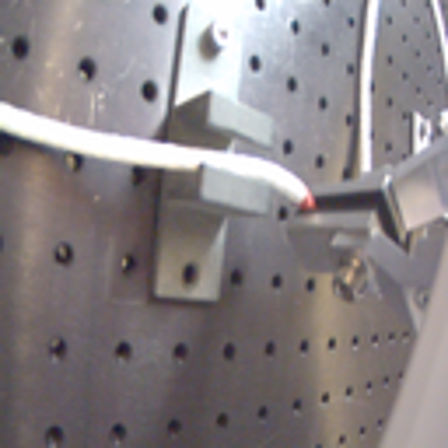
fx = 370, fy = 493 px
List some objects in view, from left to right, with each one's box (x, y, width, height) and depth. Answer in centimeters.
1. metal screw: [49, 336, 17, 24], 12.0 cm
2. metal screw: [56, 242, 18, 24], 12.2 cm
3. metal screw: [206, 21, 25, 31], 13.9 cm

